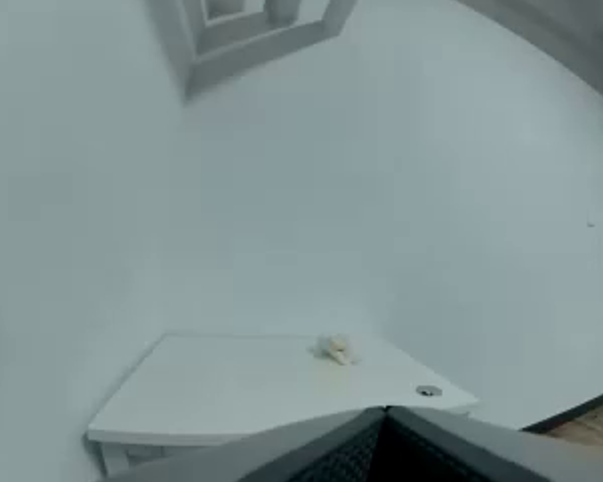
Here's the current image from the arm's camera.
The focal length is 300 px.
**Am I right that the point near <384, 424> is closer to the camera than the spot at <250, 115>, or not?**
yes

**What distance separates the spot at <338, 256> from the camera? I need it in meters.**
1.113 meters

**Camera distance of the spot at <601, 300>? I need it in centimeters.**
137.7 centimeters

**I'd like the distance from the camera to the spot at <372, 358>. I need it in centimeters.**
90.3 centimeters

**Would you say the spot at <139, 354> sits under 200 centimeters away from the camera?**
yes

